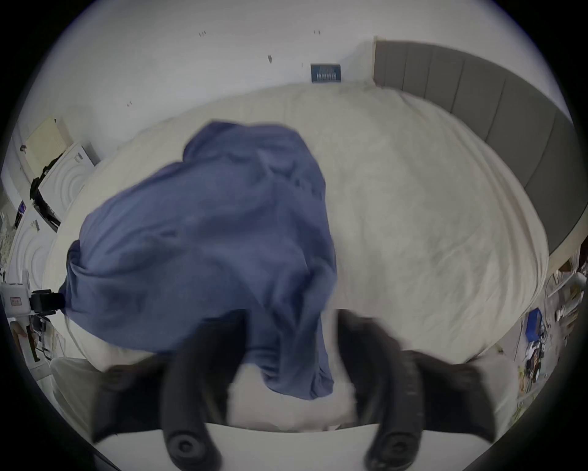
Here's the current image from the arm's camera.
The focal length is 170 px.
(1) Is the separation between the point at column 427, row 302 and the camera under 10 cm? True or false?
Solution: false
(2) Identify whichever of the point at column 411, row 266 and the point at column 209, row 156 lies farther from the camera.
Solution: the point at column 209, row 156
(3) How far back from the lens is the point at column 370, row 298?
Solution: 14.0 cm
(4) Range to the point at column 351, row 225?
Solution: 18.1 cm
